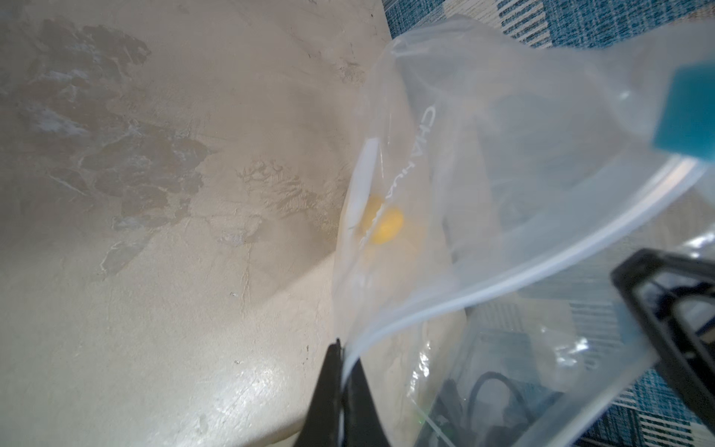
**Find the distance between point (209, 254) and the camera. [inches] Round it. Don't use digits.**
Nine inches.

**From this vantage point, how far off is point (197, 27) in inches? Round it. Don't use digits.**
Ten inches.

**So which is further, point (265, 346) or point (632, 39)?**
Point (632, 39).

**I'd like the distance from the camera to point (337, 36). [inches] Round it. Don't use digits.**
Sixteen inches.

**How much depth separates point (197, 233) from point (333, 232) in inches? Round it. Don't use digits.**
Four inches.

**Tell me the distance between point (632, 39) and point (337, 36). [inches] Round it. Don't use digits.**
Seventeen inches.

**What is the direct line distance between point (197, 27) and point (333, 232) in inches? Round it. Don't use digits.**
Ten inches.

